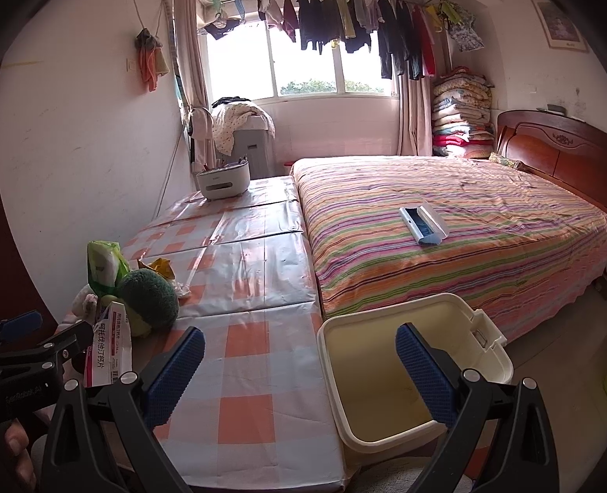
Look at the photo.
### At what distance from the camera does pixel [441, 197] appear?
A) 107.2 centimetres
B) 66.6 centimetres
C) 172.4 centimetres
B

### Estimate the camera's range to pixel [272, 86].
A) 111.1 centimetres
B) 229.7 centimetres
B

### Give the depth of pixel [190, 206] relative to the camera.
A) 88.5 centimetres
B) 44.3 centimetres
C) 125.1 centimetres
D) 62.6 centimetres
A

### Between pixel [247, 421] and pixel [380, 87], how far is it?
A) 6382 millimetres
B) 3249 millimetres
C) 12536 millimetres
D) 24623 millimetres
B

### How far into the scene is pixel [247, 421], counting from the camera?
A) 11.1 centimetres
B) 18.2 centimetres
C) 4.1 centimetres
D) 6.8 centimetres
B

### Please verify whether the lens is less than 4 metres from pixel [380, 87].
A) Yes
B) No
A

